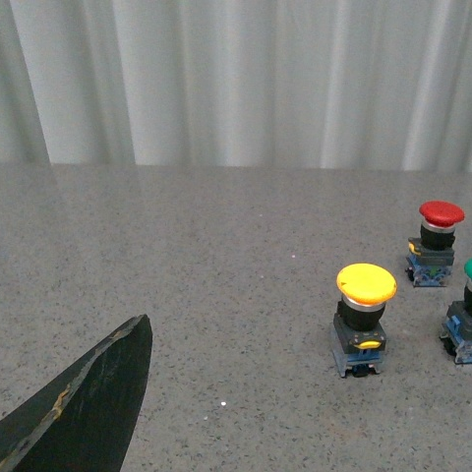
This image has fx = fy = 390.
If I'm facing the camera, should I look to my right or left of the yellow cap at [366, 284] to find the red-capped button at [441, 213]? Left
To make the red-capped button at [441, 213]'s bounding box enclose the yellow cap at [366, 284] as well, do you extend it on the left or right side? Left
